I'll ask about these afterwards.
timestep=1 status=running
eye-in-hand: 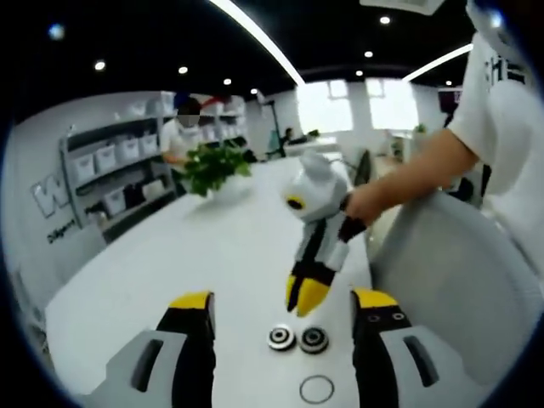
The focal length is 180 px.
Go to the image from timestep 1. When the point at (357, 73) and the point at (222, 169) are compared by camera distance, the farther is the point at (357, 73).
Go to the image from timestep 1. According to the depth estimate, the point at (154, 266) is 0.46 m from the camera.
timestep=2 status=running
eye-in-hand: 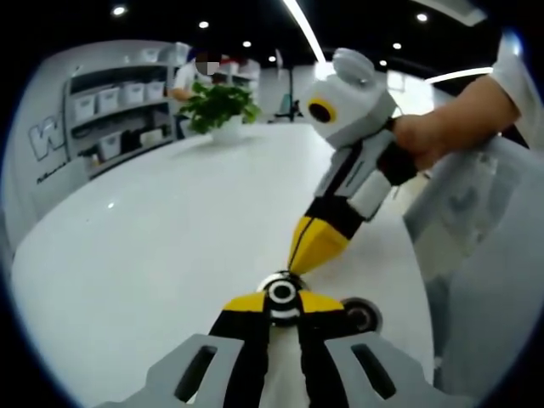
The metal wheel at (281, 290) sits 0.13 m from the camera.
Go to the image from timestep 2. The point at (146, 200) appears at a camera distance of 0.31 m.
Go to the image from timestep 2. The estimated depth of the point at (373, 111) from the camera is 0.11 m.
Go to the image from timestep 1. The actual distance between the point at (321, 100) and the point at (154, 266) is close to 5.23 m.
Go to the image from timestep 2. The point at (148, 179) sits 0.42 m from the camera.
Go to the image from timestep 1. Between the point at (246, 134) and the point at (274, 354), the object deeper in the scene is the point at (246, 134).
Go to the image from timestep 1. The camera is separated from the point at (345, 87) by 3.92 m.
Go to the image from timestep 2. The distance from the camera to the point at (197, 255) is 0.18 m.
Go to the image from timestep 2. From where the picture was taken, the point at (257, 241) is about 0.20 m away.
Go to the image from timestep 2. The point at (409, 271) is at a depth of 0.15 m.
